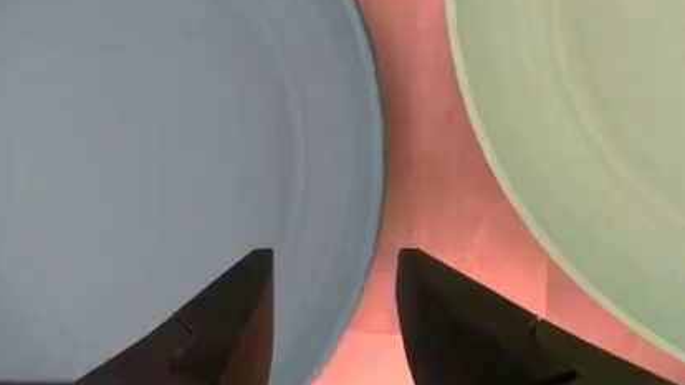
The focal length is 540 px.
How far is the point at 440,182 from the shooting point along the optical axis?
0.656 ft

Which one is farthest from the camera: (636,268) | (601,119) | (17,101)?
(17,101)

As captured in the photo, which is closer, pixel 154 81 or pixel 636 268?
pixel 636 268

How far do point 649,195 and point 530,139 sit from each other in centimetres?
4.9

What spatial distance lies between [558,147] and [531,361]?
128mm

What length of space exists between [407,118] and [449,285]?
0.389 ft

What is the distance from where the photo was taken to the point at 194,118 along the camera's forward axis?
0.644ft

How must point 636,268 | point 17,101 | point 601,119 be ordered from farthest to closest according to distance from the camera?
point 17,101 → point 601,119 → point 636,268

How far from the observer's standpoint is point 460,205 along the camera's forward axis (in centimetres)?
19.9

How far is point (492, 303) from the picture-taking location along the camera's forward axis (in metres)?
0.083

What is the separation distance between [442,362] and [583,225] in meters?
0.097

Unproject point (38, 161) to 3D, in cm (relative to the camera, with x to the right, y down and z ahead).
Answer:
(-12.8, -1.3, 21.4)

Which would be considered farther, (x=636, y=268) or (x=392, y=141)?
(x=392, y=141)

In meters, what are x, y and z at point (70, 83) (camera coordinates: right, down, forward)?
(-0.111, -0.044, 0.207)

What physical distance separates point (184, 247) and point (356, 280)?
0.077m

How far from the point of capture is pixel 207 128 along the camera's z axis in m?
0.195

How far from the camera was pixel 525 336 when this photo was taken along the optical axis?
0.235ft

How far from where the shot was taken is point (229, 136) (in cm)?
19.3

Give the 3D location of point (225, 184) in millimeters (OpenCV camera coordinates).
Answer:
(-43, -3, 195)

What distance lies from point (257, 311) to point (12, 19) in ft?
0.659

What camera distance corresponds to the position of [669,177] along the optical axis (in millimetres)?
185

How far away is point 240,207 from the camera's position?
19.3 cm
